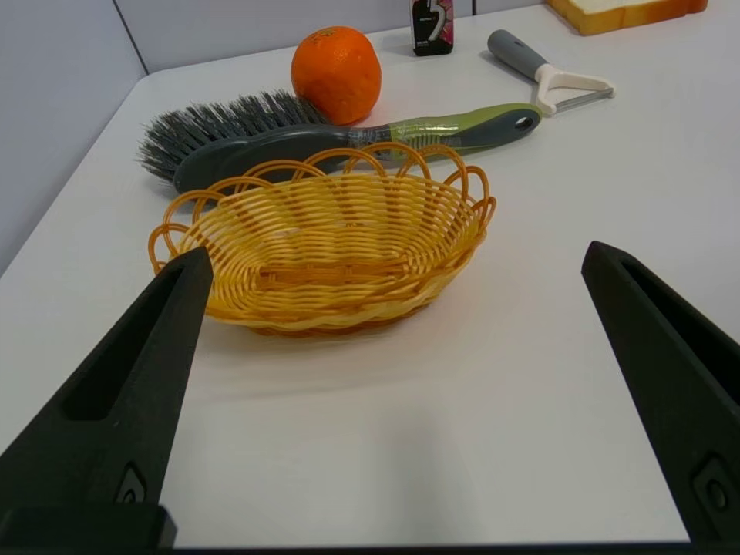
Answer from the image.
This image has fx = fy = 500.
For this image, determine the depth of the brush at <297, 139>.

35.4 cm

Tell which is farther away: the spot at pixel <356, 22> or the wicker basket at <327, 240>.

The spot at pixel <356, 22>

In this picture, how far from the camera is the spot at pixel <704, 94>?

39.1 cm

